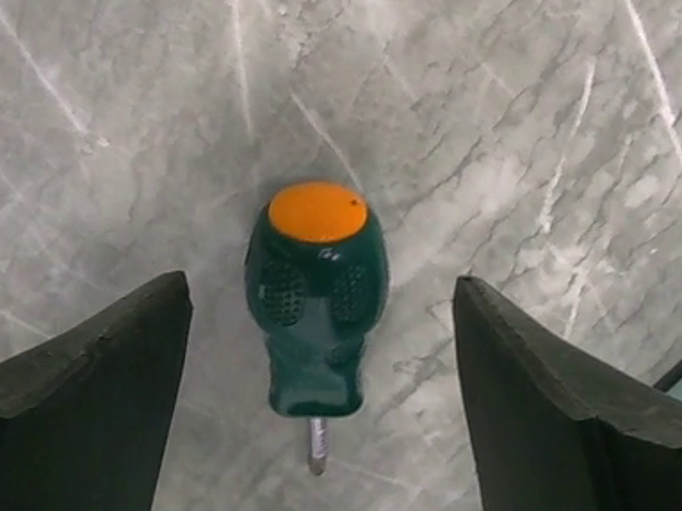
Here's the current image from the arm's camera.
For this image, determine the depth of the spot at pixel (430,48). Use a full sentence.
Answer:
The estimated depth of the spot at pixel (430,48) from the camera is 15.9 cm.
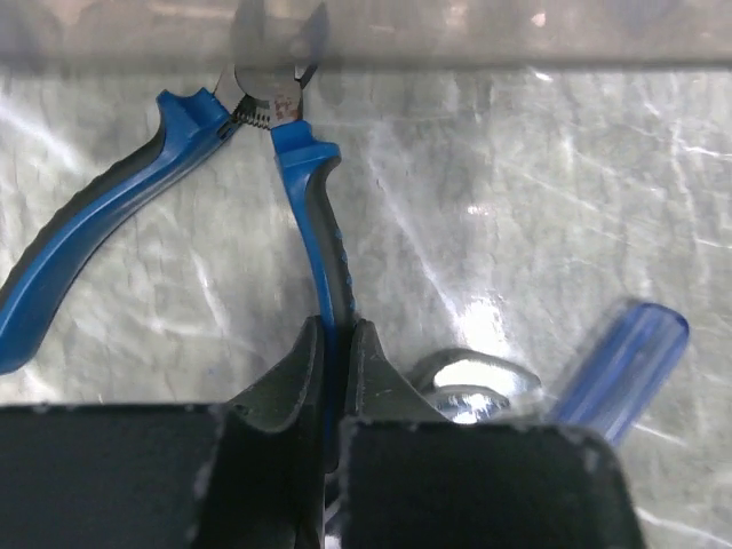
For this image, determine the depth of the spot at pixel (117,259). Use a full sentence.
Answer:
The estimated depth of the spot at pixel (117,259) from the camera is 15.0 cm.
